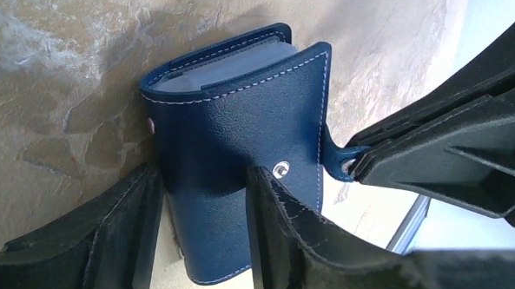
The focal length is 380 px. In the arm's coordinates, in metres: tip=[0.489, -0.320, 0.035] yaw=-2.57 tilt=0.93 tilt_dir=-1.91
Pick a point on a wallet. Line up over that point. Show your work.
Wallet: pixel (241, 121)
Where the gripper would land: (204, 170)
Offset right in the image ≈ 0.006 m
Offset up in the image ≈ 0.022 m
Image right, in the arm's axes = (cos(yaw), sin(yaw)) = (cos(-2.57), sin(-2.57)) = (-0.841, -0.541)
Image up, in the arm's axes = (-sin(yaw), cos(yaw)) = (0.541, -0.841)
Move = offset right × image right + offset up × image up = 0.006 × (-0.841, -0.541) + 0.022 × (0.541, -0.841) = (0.007, -0.022) m
New position = tip + move = (0.489, -0.320) + (0.007, -0.022) = (0.496, -0.342) m
Distance to move = √(0.007² + (-0.022)²) = 0.023 m
Lined up already (within 0.02 m)? 0.023 ≥ 0.02, so no
